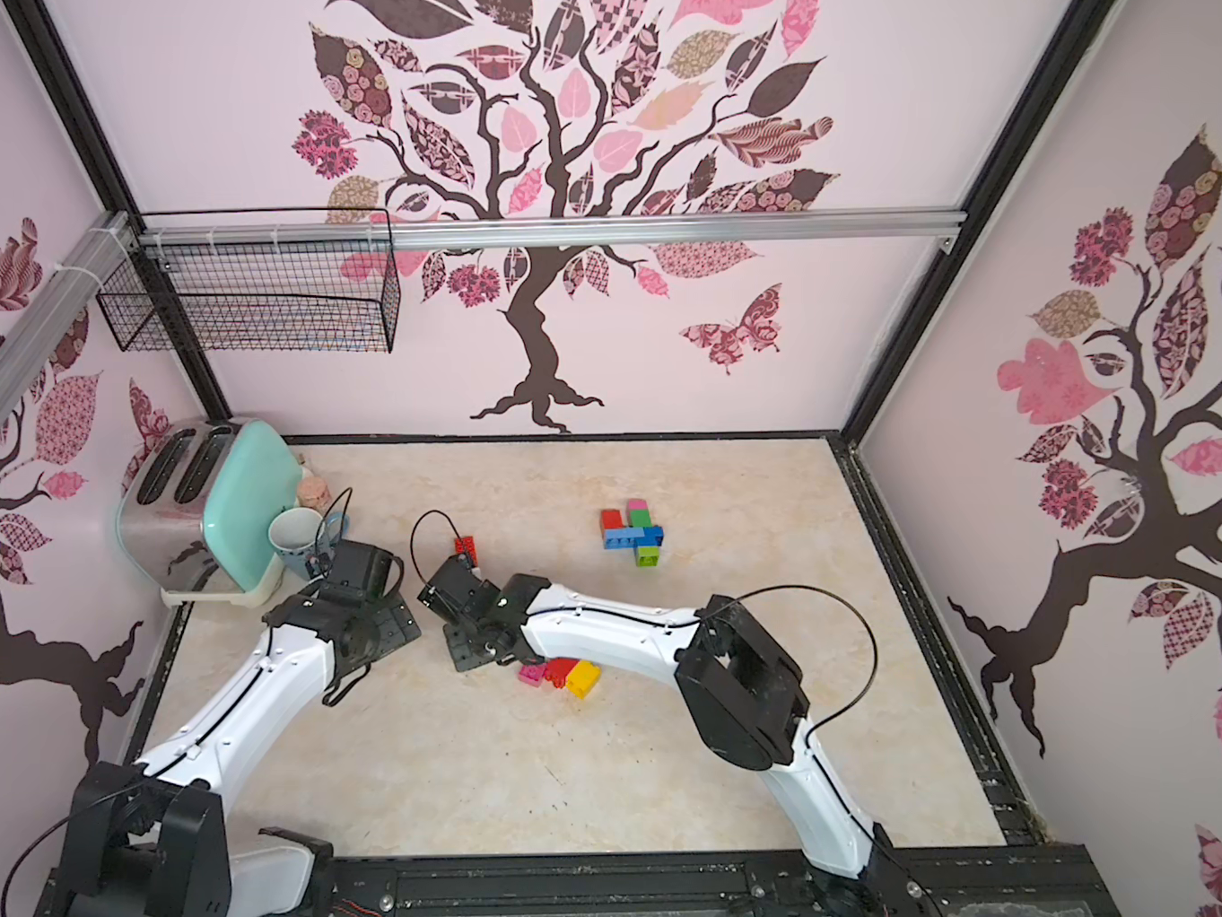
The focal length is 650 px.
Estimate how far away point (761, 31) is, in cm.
77.7
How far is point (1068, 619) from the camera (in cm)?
80.5
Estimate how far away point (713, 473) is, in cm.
119.4
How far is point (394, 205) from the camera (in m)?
0.930
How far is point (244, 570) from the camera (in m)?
0.943
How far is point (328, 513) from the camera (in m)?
1.011
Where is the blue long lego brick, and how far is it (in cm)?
(633, 537), 105.7 cm
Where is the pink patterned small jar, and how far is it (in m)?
(312, 493), 1.010 m
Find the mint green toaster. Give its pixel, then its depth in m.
(196, 508), 0.894 m
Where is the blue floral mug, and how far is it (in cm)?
(302, 533), 100.6 cm
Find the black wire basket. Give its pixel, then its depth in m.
(327, 281), 0.960 m
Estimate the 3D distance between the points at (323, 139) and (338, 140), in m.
0.020
